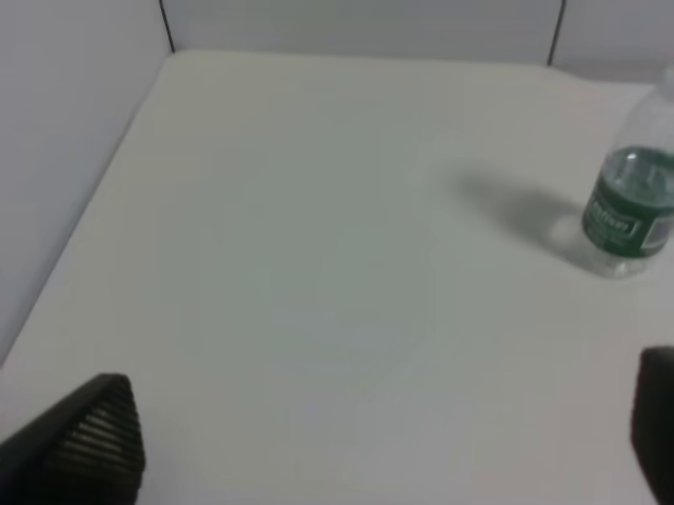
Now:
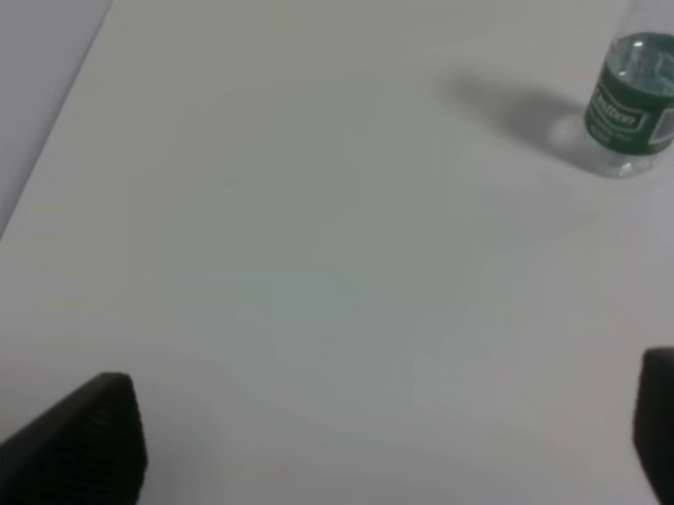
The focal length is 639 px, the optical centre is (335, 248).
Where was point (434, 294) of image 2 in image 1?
[435, 382]
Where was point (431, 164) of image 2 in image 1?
[435, 255]
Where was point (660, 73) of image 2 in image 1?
[652, 184]
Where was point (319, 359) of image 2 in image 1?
[322, 441]
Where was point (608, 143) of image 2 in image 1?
[603, 246]
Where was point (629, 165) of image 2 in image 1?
[623, 267]
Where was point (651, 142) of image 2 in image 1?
[643, 247]
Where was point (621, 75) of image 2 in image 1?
[617, 183]
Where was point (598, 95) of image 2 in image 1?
[594, 201]
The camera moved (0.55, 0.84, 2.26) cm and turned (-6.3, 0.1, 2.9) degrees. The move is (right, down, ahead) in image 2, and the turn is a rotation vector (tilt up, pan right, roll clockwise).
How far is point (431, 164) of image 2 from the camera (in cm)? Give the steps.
Match in image 1: (435, 255)
Lens distortion: small
Corrected for the turn = (435, 255) rotated by (6.3, -0.1, -2.9) degrees = (433, 179)
Parallax in y = 179 − 164 = 15 px
Pixels from centre = 179 − 248 = -69 px
Depth = (focal length × move down − pixels from centre × move ahead) / parallax = (639 × 0.84 − (-69) × 2.26) / 15 = (536.76 − (-155.94)) / 15 = 692.7 / 15 = 46.2 cm
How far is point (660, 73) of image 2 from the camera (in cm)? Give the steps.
Match in image 1: (652, 184)
Lens distortion: small
Corrected for the turn = (652, 184) rotated by (6.3, -0.1, -2.9) degrees = (651, 96)
Parallax in y = 96 − 73 = 23 px
Pixels from centre = 96 − 248 = -152 px
Depth = (focal length × move down − pixels from centre × move ahead) / parallax = (639 × 0.84 − (-152) × 2.26) / 23 = (536.76 − (-343.52)) / 23 = 880.28 / 23 = 38.3 cm
